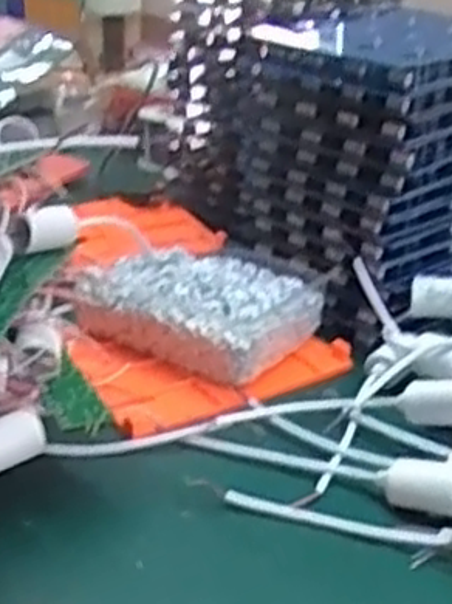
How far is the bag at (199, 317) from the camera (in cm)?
80.6
